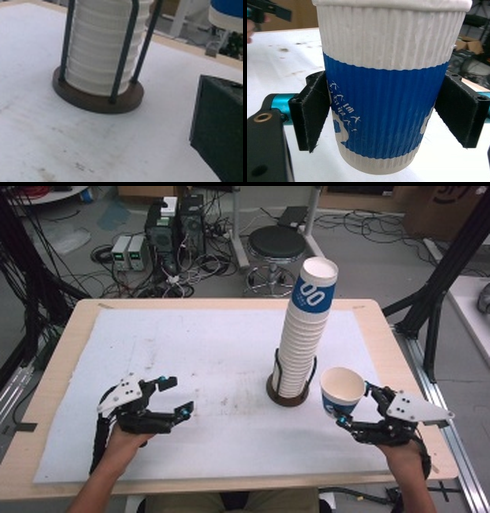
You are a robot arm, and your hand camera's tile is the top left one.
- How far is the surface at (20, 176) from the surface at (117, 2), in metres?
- The distance is about 0.178 m.
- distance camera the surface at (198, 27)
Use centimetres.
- Looks like 333.3 cm.
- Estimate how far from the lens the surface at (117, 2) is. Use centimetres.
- Approximately 29.2 cm.
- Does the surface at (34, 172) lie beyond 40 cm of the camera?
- Nope
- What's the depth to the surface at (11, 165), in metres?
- Looks like 0.229 m.
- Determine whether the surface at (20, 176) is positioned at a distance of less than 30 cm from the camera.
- Yep
